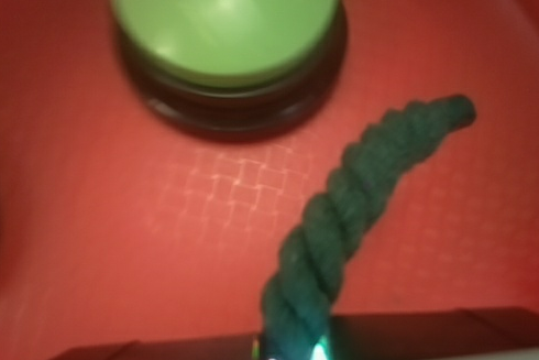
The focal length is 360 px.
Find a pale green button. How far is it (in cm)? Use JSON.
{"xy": [222, 25], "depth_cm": 10.9}
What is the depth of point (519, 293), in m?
0.146
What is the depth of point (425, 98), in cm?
14.9
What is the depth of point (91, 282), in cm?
12.9
